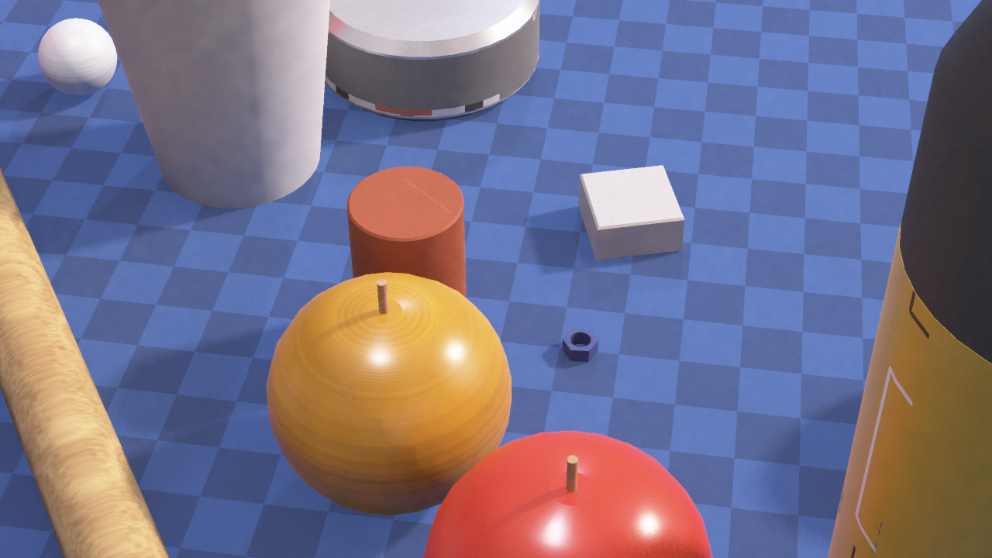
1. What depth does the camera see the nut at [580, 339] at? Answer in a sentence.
Looking through the camera, the nut at [580, 339] is about 19.4 in away.
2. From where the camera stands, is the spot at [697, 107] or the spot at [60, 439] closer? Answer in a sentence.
Of the spot at [697, 107] and the spot at [60, 439], the shallower in depth is the spot at [60, 439].
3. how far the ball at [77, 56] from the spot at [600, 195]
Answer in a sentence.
The vector from the ball at [77, 56] to the spot at [600, 195] has a length of 7.8 in.
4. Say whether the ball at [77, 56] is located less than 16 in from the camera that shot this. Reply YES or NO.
NO.
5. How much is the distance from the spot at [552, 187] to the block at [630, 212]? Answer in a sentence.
The actual distance between the spot at [552, 187] and the block at [630, 212] is close to 1.7 in.
